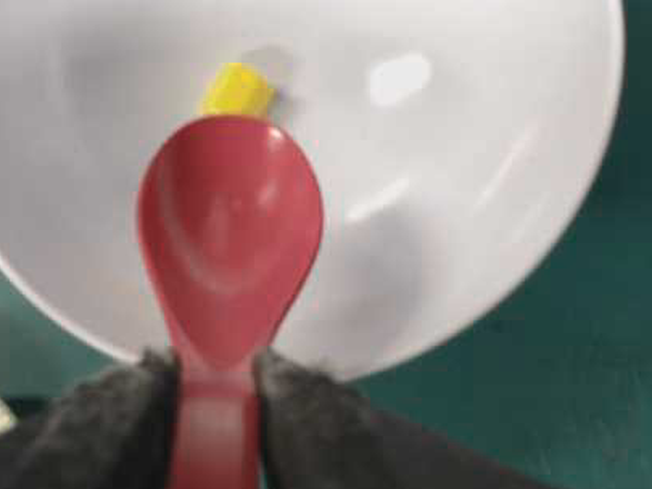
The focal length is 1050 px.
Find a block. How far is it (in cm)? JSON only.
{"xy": [237, 87], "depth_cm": 27.4}
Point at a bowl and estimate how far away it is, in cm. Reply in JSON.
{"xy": [485, 127], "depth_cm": 26.0}
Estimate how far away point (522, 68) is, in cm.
25.3
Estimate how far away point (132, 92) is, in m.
0.285
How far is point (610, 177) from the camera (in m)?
0.286
